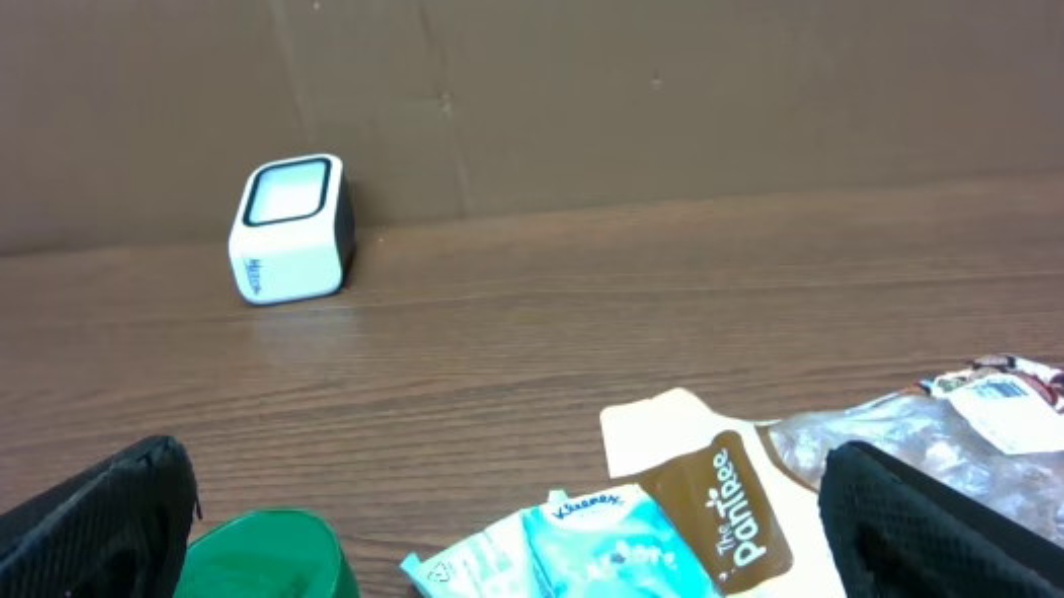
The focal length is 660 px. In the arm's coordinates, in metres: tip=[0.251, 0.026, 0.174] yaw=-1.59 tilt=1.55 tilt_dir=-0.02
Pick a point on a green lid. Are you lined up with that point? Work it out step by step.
Green lid: pixel (268, 556)
Spot straight below the gripper: below the image
Offset right in the image ≈ -0.097 m
Offset up in the image ≈ 0.076 m
Image right, in the arm's axes = (cos(yaw), sin(yaw)) = (cos(-1.59), sin(-1.59)) = (-0.019, -1.000)
Image up, in the arm's axes = (-sin(yaw), cos(yaw)) = (1.000, -0.019)
Move = offset right × image right + offset up × image up = -0.097 × (-0.019, -1.000) + 0.076 × (1.000, -0.019) = (0.078, 0.096) m
New position = tip + move = (0.251, 0.026) + (0.078, 0.096) = (0.329, 0.122) m
Length of the move = √(0.078² + 0.096²) = 0.124 m
Lined up (within 0.02 m)? 0.124 ≥ 0.02, so no
